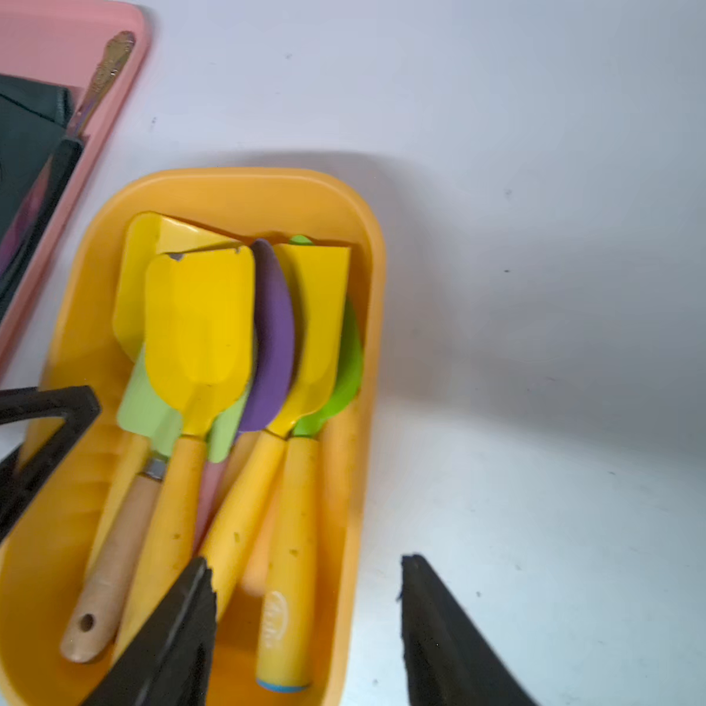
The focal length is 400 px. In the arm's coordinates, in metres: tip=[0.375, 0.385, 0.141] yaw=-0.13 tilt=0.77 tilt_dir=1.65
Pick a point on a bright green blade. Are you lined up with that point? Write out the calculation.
Bright green blade: pixel (146, 418)
Going straight down, the gripper lands at: (347, 521)
Gap right in the image ≈ -0.105 m
Gap up in the image ≈ 0.048 m
Image right, in the arm's axes = (cos(yaw), sin(yaw)) = (cos(-0.13), sin(-0.13)) = (0.992, -0.130)
Image up, in the arm's axes = (-sin(yaw), cos(yaw)) = (0.130, 0.992)
Move = gap right × image right + gap up × image up = -0.105 × (0.992, -0.130) + 0.048 × (0.130, 0.992) = (-0.098, 0.061) m
Target = tip + move = (0.375, 0.385) + (-0.098, 0.061) = (0.277, 0.446) m
Distance to move = √((-0.098)² + 0.061²) = 0.115 m
Lined up (within 0.02 m)? 0.115 ≥ 0.02, so no
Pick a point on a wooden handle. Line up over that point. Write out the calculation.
Wooden handle: pixel (95, 619)
Going straight down, the gripper lands at: (347, 521)
Gap right in the image ≈ -0.117 m
Gap up in the image ≈ -0.041 m
Image right, in the arm's axes = (cos(yaw), sin(yaw)) = (cos(-0.13), sin(-0.13)) = (0.992, -0.130)
Image up, in the arm's axes = (-sin(yaw), cos(yaw)) = (0.130, 0.992)
Move = gap right × image right + gap up × image up = -0.117 × (0.992, -0.130) + (-0.041) × (0.130, 0.992) = (-0.121, -0.025) m
Target = tip + move = (0.375, 0.385) + (-0.121, -0.025) = (0.254, 0.360) m
Distance to move = √((-0.121)² + (-0.025)²) = 0.124 m
Lined up before the move (within 0.02 m)? 0.124 ≥ 0.02, so no
